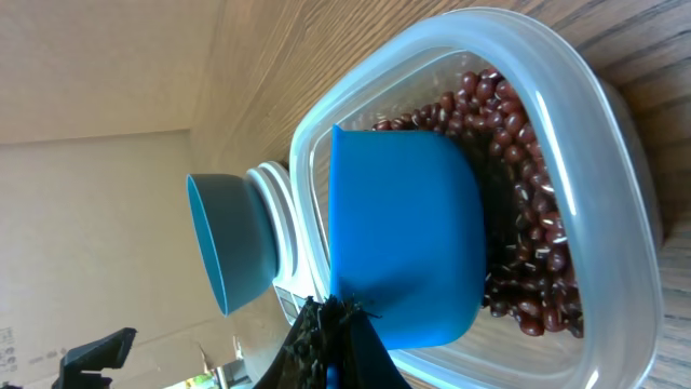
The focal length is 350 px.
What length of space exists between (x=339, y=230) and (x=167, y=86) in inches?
32.33

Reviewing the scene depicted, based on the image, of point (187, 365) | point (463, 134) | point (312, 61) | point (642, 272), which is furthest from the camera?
point (187, 365)

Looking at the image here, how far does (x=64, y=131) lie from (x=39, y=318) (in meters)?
0.483

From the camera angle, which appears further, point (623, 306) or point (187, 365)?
point (187, 365)

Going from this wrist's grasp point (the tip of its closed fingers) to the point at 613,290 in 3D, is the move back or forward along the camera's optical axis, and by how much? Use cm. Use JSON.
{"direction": "back", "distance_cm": 2.7}

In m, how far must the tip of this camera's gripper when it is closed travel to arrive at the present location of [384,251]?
0.023

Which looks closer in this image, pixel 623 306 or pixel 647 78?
pixel 623 306

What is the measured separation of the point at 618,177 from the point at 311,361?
68 millimetres

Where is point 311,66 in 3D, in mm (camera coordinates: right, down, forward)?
(-28, -113, 312)

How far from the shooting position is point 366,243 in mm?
102

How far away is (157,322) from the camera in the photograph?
1.011m

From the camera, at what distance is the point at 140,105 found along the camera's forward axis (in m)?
0.851

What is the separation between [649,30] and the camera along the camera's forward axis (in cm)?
11.0

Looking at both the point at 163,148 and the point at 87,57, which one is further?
the point at 163,148

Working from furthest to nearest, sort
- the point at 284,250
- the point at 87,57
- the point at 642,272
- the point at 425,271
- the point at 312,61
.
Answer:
the point at 87,57
the point at 284,250
the point at 312,61
the point at 425,271
the point at 642,272

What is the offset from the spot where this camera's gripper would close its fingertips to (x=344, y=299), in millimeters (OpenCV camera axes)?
(1, -4, 5)

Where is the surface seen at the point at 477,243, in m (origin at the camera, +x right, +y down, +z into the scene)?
(0.043, 0.016, 0.110)

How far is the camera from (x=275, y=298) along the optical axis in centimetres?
58.4

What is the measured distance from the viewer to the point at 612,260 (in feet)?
0.222

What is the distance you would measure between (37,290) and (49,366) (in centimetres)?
19.6

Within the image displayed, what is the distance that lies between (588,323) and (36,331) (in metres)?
1.198

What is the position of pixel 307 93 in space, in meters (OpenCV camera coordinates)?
(-0.033, -0.094, 0.331)

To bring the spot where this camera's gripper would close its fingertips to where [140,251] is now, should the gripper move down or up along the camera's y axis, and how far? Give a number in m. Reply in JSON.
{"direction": "down", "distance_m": 0.135}

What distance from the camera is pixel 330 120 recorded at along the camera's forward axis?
0.161 m

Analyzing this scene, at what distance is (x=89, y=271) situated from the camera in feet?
3.102

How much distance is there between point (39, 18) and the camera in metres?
0.475

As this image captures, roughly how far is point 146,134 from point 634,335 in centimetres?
121.6
